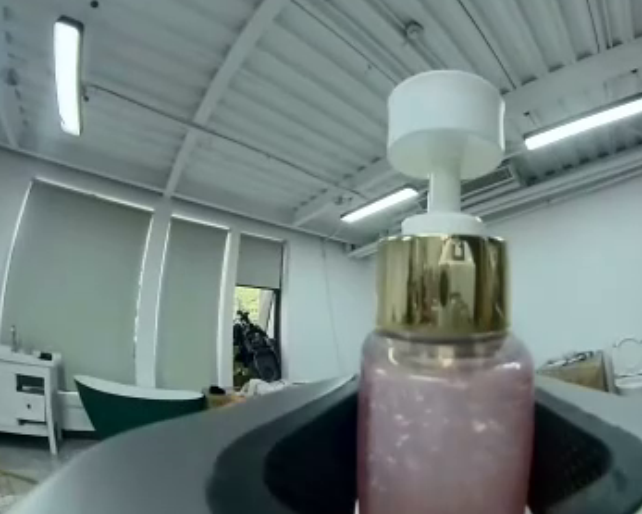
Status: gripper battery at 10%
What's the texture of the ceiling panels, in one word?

Corrugated

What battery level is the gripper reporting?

The gripper battery is at 10%.

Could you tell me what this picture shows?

A pink bottle with a gold collar and a white pump top stands close to the camera in a bright room with white walls, long ceiling lights, covered windows and a dark green bathtub in the background.

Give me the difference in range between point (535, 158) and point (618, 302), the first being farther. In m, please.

0.6 m

